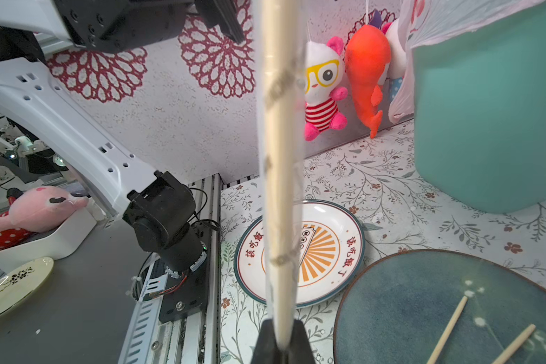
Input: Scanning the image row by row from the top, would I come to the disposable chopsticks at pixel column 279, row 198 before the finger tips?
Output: Yes.
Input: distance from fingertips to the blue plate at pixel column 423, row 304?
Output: Roughly 23.1cm.
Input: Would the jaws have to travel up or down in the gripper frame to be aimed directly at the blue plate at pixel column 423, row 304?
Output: Down.
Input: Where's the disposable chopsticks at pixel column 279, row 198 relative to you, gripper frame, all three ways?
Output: Left 0.1cm, then up 6.2cm, then back 1.0cm.
